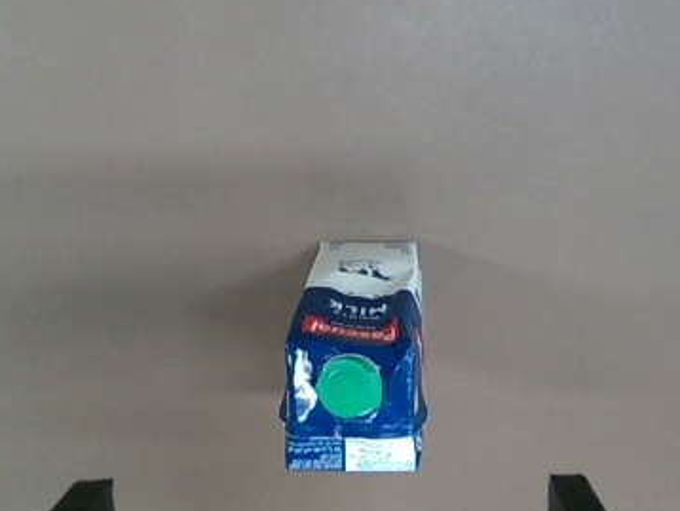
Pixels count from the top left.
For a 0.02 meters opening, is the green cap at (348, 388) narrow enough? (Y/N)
N
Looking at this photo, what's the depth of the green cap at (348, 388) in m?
0.378 meters
